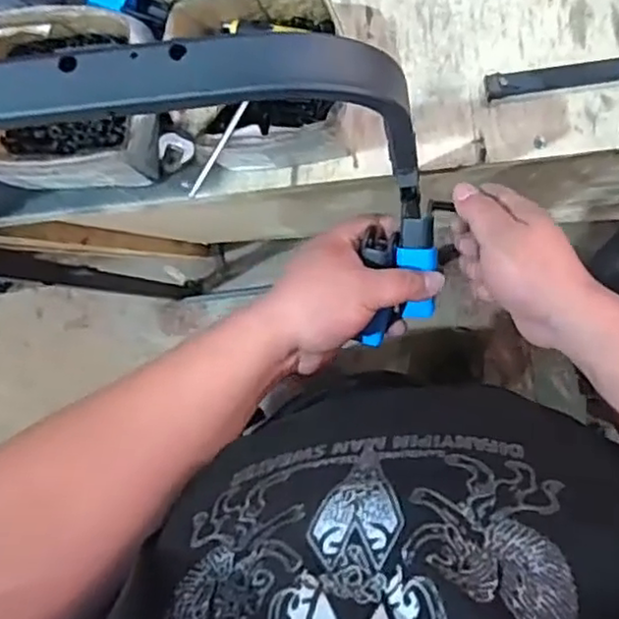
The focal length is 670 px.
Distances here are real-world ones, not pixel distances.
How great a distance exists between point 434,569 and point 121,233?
78.4 cm

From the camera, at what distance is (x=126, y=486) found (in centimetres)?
38.6

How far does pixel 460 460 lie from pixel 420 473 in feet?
0.070

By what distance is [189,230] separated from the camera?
0.991m

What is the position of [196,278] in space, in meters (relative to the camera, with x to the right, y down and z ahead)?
(-0.210, -0.071, 1.425)

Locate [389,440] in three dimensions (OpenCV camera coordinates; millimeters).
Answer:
(42, 63, 338)

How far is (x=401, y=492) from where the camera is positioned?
0.968 ft

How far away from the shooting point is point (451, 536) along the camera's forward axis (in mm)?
277

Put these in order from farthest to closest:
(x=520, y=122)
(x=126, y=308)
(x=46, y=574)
(x=126, y=308)
(x=520, y=122)
(x=46, y=574)

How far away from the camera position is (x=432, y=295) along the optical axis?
1.566 feet

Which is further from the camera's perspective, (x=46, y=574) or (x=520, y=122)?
(x=520, y=122)

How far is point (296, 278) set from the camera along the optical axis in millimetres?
458

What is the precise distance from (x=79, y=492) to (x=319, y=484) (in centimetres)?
12.9

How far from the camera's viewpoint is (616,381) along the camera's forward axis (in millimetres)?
382

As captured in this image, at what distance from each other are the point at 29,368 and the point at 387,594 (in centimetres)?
134.6

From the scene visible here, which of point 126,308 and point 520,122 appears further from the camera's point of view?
point 126,308

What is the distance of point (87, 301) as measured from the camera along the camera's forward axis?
4.851ft

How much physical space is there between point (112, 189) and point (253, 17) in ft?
0.693

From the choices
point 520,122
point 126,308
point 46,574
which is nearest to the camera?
point 46,574

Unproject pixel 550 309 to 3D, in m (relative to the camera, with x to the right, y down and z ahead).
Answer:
(0.154, 0.000, 0.408)

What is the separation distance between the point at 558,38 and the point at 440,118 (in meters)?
0.142

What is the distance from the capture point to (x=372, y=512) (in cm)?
29.3
